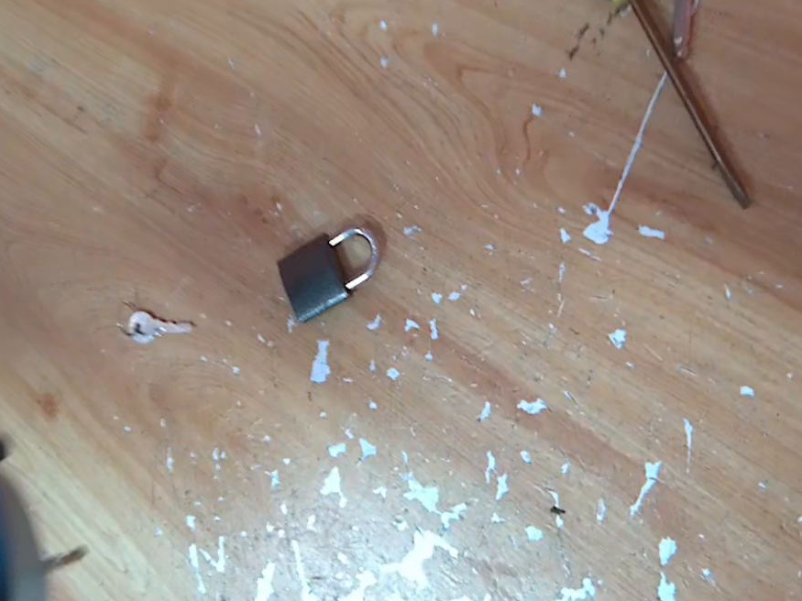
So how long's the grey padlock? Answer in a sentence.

It's about 50mm long.

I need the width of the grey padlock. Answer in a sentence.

My estimate is 33mm.

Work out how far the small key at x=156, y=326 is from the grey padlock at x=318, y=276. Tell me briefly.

Roughly 106mm.

